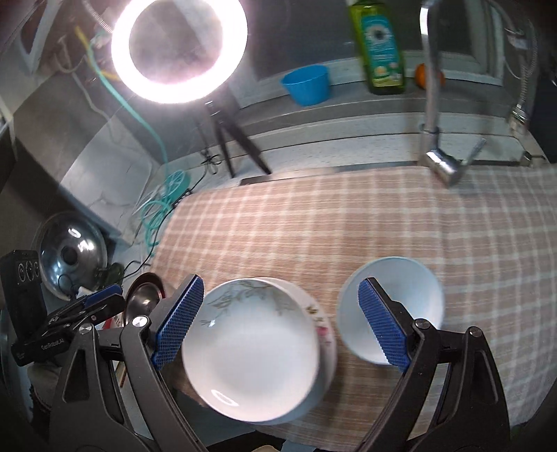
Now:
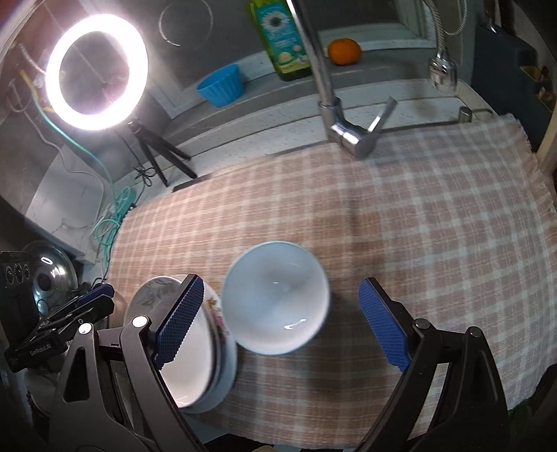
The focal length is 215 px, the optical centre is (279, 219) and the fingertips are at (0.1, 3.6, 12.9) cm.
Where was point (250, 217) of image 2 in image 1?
[347, 226]
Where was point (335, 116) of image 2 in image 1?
[434, 144]
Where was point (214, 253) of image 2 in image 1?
[306, 259]
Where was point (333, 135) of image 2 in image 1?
[427, 160]
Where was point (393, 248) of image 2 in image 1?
[473, 272]
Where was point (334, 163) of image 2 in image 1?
[426, 186]
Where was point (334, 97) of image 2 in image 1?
[435, 125]
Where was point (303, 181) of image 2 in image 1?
[399, 199]
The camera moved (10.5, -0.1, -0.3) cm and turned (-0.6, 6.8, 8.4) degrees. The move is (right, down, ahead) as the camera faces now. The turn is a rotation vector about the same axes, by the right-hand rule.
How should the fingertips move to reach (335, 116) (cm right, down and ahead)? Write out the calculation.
Same point in image 1: (434, 144)
Lens distortion: too large to triangulate
Depth by eye ≈ 27.9 cm
Right of the camera ≈ 8.2 cm
Down from the camera ≈ -14.9 cm
From the fingertips = (right, down, depth) - fingertips = (8.2, -14.9, 27.9) - (0.1, 3.6, 12.9) = (8.1, -18.5, 15.0) cm
Between the fingers? no
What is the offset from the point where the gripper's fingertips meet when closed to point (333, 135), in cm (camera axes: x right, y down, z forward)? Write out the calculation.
Same point in image 1: (427, 160)
Lens distortion: too large to triangulate
Depth by eye ≈ 30.2 cm
Right of the camera ≈ 8.2 cm
Down from the camera ≈ -12.8 cm
From the fingertips = (right, down, depth) - fingertips = (8.2, -12.8, 30.2) - (0.1, 3.6, 12.9) = (8.1, -16.4, 17.3) cm
Between the fingers? no
